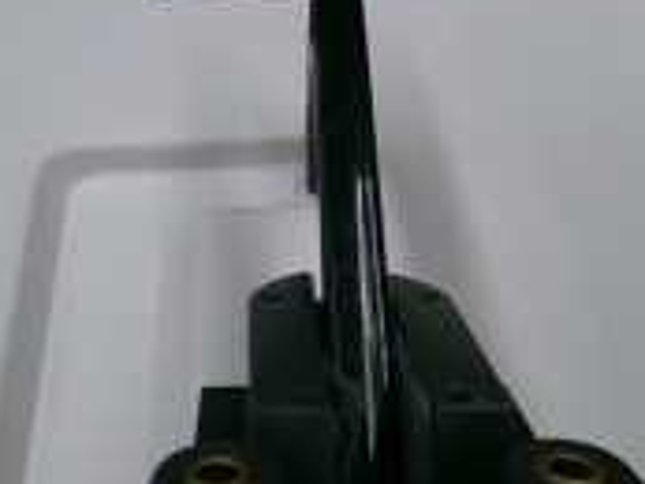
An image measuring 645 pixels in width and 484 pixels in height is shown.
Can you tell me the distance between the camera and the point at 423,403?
0.249 feet

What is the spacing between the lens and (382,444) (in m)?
0.086

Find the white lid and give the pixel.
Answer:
(583, 191)

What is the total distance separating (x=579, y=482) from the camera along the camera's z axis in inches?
2.76

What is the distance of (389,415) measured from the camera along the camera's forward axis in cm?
8.8

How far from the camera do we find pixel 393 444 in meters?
0.086

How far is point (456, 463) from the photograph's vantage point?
0.074 meters

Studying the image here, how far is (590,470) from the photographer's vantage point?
0.232 feet

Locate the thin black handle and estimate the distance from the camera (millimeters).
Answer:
(337, 150), 111 millimeters
